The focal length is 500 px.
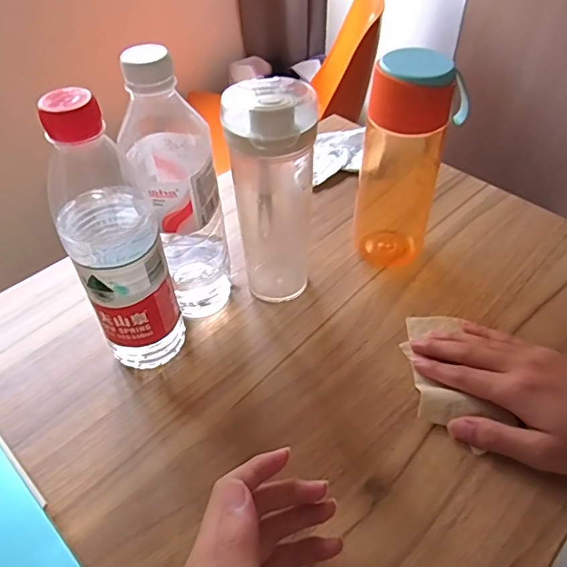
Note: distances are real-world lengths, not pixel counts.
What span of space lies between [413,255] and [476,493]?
23.8 centimetres

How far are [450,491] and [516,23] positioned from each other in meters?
1.167

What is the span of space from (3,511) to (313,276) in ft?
1.020

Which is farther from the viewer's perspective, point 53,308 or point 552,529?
point 53,308

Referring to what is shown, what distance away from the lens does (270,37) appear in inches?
61.15

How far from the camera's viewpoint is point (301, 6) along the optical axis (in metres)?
1.483

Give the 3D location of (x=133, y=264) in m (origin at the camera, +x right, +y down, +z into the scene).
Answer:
(-0.101, -0.013, 0.340)

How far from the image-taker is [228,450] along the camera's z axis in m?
0.373

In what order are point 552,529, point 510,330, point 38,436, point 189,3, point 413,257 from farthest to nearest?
point 189,3 → point 413,257 → point 510,330 → point 38,436 → point 552,529

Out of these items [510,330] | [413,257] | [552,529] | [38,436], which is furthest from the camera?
[413,257]

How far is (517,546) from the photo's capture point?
325 mm

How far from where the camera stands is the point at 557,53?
3.666 ft

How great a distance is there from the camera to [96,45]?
138.0cm

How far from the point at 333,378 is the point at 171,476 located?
146 mm

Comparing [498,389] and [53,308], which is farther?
[53,308]

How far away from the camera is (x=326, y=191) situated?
1.927 feet

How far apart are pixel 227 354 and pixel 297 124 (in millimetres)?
199

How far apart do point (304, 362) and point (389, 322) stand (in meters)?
0.089

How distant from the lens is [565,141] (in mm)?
1213

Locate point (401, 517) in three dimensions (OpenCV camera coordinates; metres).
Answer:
(0.078, 0.156, 0.334)

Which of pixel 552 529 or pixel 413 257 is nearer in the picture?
pixel 552 529

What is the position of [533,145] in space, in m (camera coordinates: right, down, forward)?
(0.635, -0.350, 1.276)

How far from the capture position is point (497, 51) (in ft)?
3.957
